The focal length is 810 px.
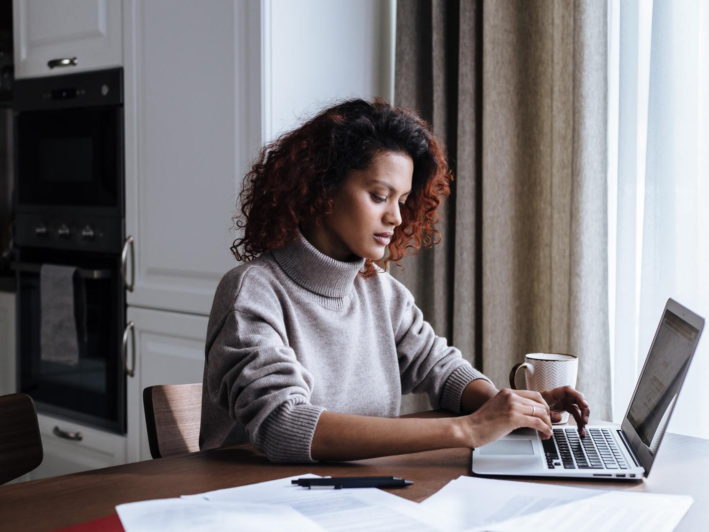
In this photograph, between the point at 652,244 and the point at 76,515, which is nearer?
the point at 76,515

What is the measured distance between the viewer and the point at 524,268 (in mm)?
2184

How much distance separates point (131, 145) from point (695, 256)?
158 centimetres

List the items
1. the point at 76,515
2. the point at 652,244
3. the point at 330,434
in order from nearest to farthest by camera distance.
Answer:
the point at 76,515, the point at 330,434, the point at 652,244

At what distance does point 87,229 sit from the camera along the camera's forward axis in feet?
8.29

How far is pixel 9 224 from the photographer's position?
11.5 ft

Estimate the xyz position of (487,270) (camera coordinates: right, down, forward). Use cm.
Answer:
(36, 1, 217)

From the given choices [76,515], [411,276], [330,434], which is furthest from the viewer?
[411,276]

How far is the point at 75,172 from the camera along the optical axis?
8.41 ft

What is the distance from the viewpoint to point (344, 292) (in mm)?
1402

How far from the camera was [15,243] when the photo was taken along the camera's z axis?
2.80 meters

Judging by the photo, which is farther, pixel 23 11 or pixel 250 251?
pixel 23 11

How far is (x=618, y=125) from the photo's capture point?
2.01 metres

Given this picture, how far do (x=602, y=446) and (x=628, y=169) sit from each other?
1.01 metres

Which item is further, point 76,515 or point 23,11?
point 23,11

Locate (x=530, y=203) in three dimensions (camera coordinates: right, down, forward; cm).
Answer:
(47, -17, 216)

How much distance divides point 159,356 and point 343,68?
984 millimetres

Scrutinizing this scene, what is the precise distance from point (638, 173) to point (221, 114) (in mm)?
1076

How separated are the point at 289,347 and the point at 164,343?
3.99ft

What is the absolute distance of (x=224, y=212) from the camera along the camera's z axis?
84.9 inches

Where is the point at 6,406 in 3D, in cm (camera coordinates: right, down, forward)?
(-55, 22, 126)

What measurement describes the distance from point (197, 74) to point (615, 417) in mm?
1422

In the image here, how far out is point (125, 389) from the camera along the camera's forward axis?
8.11ft
